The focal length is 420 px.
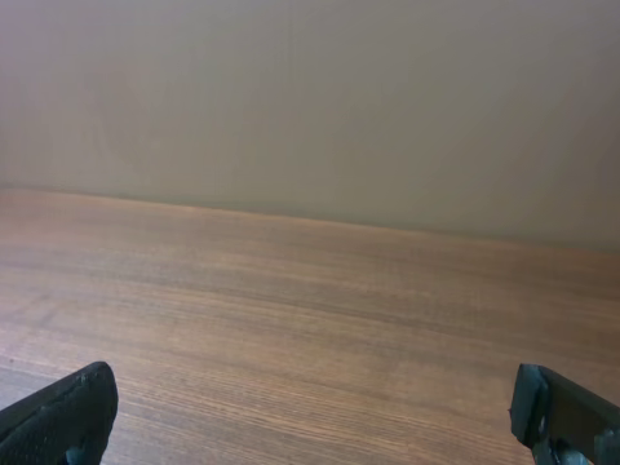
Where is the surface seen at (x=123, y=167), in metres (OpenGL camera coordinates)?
(-0.321, 0.112, -0.728)

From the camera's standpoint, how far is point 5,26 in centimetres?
67.1

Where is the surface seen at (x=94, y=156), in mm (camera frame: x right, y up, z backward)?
(-373, 131, -734)

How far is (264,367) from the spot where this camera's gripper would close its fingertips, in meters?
0.286

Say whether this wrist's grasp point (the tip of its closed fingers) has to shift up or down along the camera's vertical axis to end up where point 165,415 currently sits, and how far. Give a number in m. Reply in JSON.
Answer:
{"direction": "down", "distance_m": 0.104}

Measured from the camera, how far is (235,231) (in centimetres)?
61.7

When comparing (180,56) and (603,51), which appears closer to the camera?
(603,51)

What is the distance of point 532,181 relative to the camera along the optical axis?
0.566 meters

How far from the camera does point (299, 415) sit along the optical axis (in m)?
0.319

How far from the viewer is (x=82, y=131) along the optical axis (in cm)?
71.9

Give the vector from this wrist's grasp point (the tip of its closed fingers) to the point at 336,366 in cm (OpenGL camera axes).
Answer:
(2.1, -8.2, -27.2)

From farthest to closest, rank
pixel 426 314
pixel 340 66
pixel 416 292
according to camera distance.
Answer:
pixel 340 66, pixel 416 292, pixel 426 314

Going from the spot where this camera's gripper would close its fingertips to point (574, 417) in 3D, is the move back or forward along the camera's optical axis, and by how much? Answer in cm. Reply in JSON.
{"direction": "back", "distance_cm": 2.0}

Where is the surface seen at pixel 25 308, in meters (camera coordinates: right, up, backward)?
(-0.300, -0.080, -0.446)

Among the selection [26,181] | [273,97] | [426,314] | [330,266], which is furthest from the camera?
[26,181]

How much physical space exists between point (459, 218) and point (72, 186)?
26.66 inches

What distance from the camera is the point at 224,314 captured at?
1.426 feet

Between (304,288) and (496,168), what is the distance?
1.046 feet

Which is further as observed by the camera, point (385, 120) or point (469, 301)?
point (385, 120)

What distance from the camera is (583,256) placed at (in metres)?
0.545

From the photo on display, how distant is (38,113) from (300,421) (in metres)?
0.708

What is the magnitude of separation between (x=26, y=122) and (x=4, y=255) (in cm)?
30.5

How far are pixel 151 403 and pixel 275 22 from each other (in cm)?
48.7

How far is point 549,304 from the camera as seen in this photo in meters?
0.447

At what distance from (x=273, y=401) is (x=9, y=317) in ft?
0.982

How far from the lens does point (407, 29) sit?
528 millimetres

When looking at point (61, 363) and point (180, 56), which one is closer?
point (61, 363)
